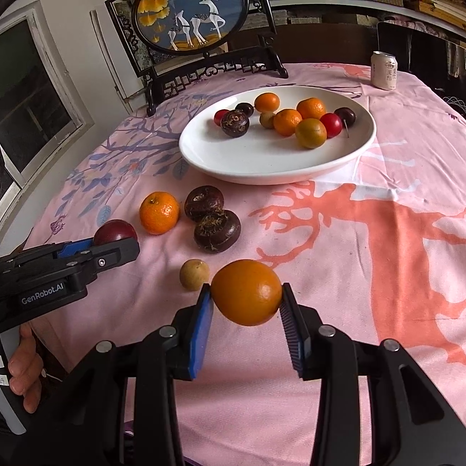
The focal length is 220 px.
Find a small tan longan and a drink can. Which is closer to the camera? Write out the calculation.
Small tan longan: at (194, 274), depth ≈ 16.3 cm
Drink can: at (384, 70), depth ≈ 30.9 cm
Compare the depths: 16.3 < 30.9
Closer: small tan longan
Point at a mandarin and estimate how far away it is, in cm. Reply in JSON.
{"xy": [159, 212], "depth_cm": 19.9}
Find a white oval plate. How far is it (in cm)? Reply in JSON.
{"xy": [251, 157], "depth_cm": 25.1}
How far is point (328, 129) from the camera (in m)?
0.233
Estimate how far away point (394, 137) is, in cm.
23.3
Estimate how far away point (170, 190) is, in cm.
25.9
